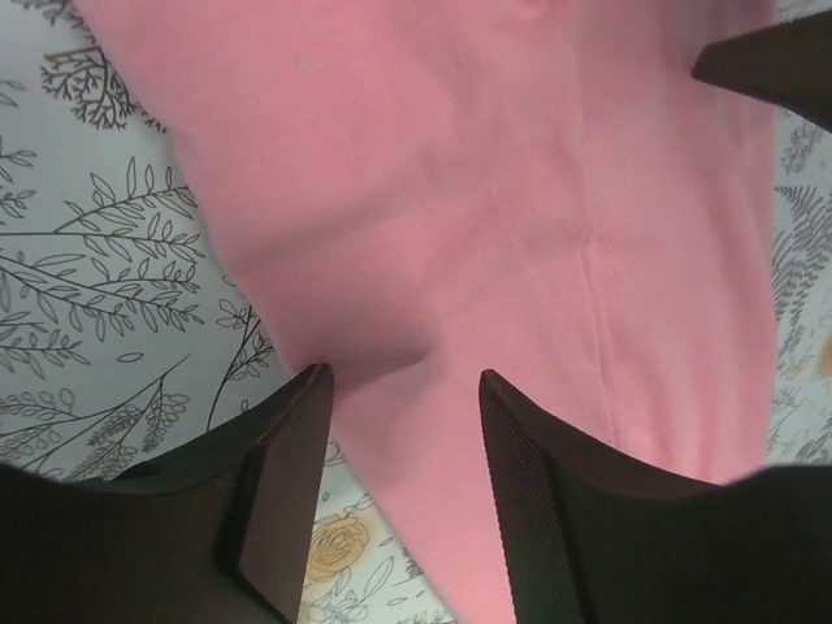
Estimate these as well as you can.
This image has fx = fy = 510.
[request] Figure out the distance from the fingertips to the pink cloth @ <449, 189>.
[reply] About 6 cm from the pink cloth @ <449, 189>.
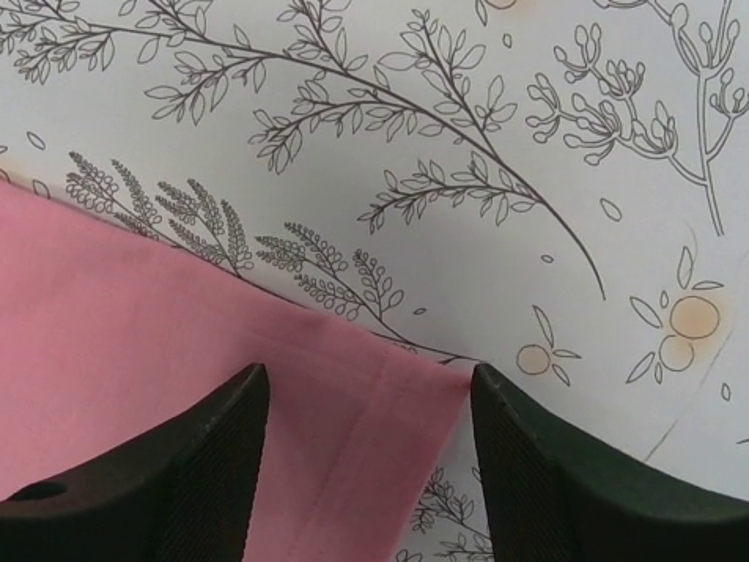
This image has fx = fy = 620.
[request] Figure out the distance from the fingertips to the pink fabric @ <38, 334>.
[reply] About 8 cm from the pink fabric @ <38, 334>.
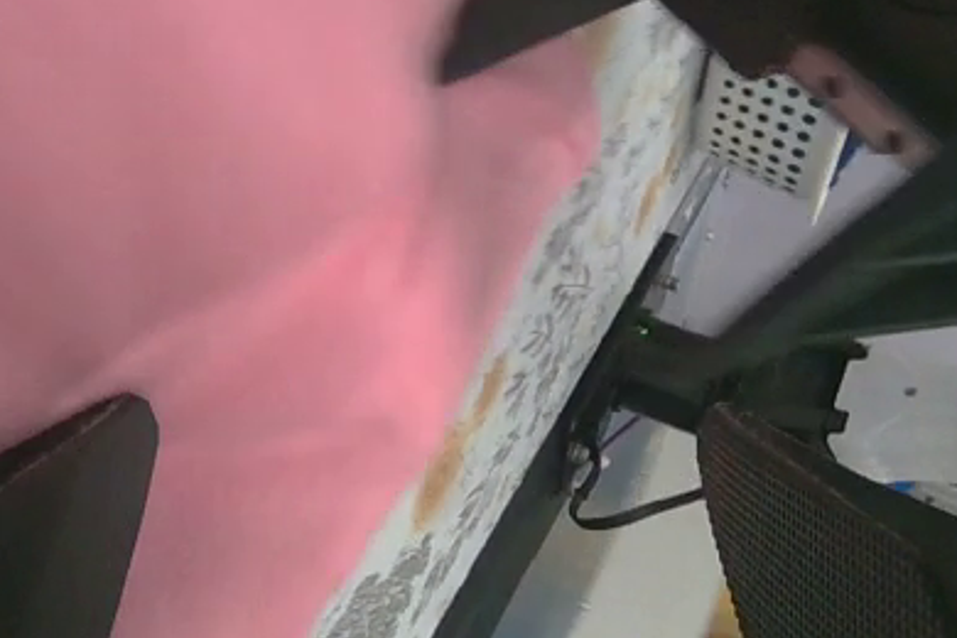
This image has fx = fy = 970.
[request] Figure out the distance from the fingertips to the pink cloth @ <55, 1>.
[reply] About 8 cm from the pink cloth @ <55, 1>.
